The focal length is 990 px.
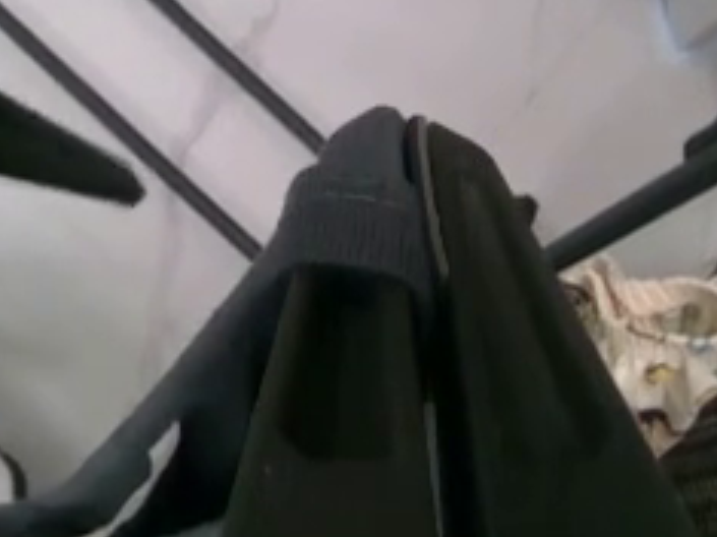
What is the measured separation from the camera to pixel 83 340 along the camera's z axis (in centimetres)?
92.3

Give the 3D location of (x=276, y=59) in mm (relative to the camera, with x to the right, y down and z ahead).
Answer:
(-93, -234, 1084)

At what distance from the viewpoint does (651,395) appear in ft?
1.733

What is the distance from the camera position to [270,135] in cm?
105.2

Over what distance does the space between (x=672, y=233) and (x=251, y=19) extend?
22.30 inches

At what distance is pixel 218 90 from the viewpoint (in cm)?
104.5

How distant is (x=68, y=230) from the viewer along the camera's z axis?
0.945 metres

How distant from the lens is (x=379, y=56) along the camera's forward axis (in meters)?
1.136

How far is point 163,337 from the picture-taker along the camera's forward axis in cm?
95.0

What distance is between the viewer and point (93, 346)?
3.035ft

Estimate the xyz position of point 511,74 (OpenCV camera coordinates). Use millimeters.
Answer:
(184, -237, 1197)

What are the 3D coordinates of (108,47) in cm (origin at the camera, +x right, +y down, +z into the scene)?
(-26.4, -23.3, 101.2)

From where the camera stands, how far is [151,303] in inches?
37.61
